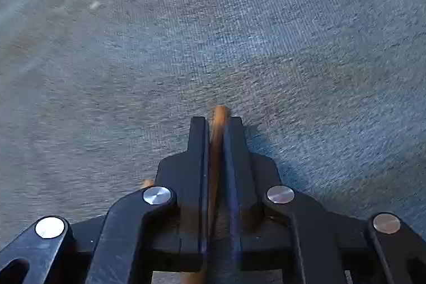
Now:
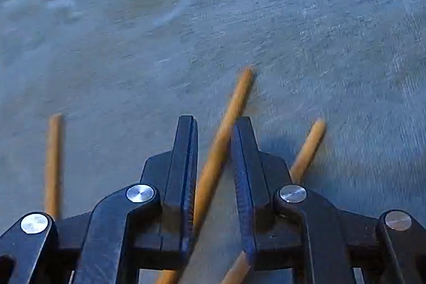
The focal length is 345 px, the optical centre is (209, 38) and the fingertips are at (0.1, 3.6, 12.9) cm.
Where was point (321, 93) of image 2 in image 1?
[150, 144]
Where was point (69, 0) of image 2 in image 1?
out of view
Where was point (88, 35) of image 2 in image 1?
out of view
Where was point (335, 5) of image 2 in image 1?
[173, 49]
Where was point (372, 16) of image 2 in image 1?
[211, 60]
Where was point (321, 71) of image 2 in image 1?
[152, 122]
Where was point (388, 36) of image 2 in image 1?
[227, 82]
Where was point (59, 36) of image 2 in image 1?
out of view
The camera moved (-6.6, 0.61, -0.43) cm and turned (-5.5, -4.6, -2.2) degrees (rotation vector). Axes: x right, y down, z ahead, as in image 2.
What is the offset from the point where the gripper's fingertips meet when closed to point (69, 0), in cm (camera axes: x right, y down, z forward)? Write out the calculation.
Match in image 1: out of view, so can't triangulate
Depth ≈ 22.7 cm
Right of the camera ≈ -9.8 cm
Down from the camera ≈ -2.6 cm
Offset = (right, down, depth) − fingertips = (-9.8, -2.6, 22.7) − (0.1, 3.6, 12.9) = (-9.9, -6.2, 9.8) cm
If I closed now, would that point be between the fingertips? no
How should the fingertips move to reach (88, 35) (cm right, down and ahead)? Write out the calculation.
Match in image 1: out of view, so can't triangulate
Depth ≈ 20.8 cm
Right of the camera ≈ -7.6 cm
Down from the camera ≈ -0.2 cm
Offset = (right, down, depth) − fingertips = (-7.6, -0.2, 20.8) − (0.1, 3.6, 12.9) = (-7.7, -3.8, 7.9) cm
If I closed now, would that point be between the fingertips? no
